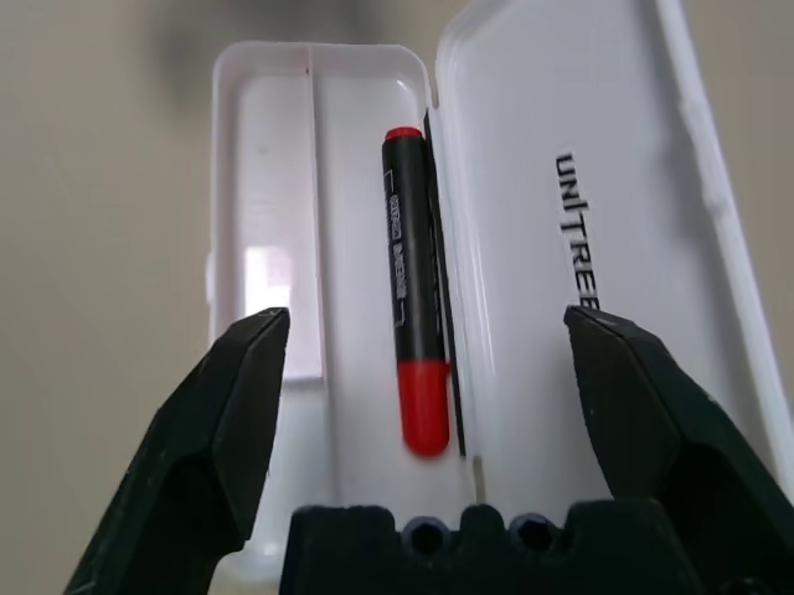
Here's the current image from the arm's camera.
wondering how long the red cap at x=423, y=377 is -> It comes to about 3.3 cm.
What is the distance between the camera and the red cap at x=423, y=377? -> It's 16.9 cm away.
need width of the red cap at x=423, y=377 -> Probably around 1.6 cm.
